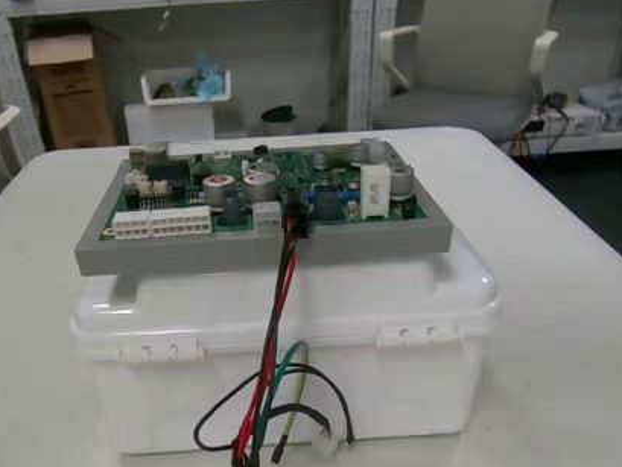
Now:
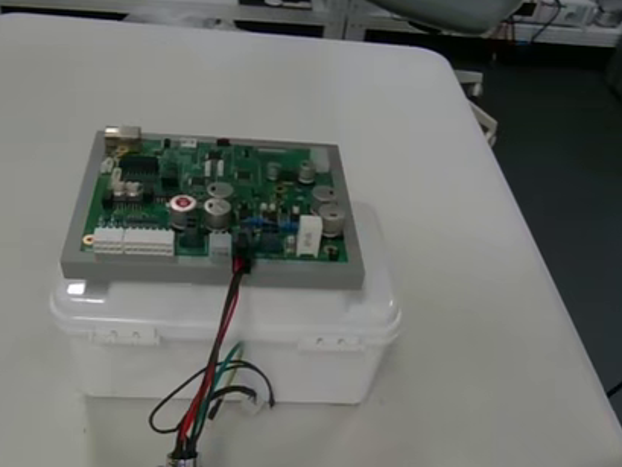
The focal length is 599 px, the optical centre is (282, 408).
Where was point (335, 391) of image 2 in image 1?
[429, 413]
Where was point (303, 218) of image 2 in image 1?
[365, 169]
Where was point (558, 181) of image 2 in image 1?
hidden
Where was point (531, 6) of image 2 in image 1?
[540, 123]
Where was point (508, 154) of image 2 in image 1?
hidden
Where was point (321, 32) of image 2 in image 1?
hidden
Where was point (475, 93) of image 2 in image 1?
hidden
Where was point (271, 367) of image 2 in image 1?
[344, 383]
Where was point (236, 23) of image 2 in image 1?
hidden
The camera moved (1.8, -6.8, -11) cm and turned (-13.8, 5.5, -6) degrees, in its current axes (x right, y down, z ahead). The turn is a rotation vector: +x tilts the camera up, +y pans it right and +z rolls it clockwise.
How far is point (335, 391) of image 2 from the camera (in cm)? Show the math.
Match in image 1: (429, 413)
Lens distortion: small
With the camera's turn undone = (429, 413) rotated by (13.8, -5.5, 6) degrees = (378, 280)
Shift in y = 280 − 391 = -111 px
Pixels from centre = 280 − 408 = -128 px
Depth = (focal length × move down − pixels from centre × move ahead) / shift = (599 × (-6.8) − (-128) × (-11)) / (-111) = (-4073.2 − 1408) / (-111) = -5481.2 / (-111) = 49.4 cm
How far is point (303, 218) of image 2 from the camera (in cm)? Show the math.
Match in image 1: (365, 169)
Lens distortion: small
With the camera's turn undone = (365, 169) rotated by (13.8, -5.5, 6) degrees = (350, -7)
Shift in y = -7 − 218 = -225 px
Pixels from centre = -7 − 408 = -415 px
Depth = (focal length × move down − pixels from centre × move ahead) / shift = (599 × (-6.8) − (-415) × (-11)) / (-225) = (-4073.2 − 4565) / (-225) = -8638.2 / (-225) = 38.4 cm
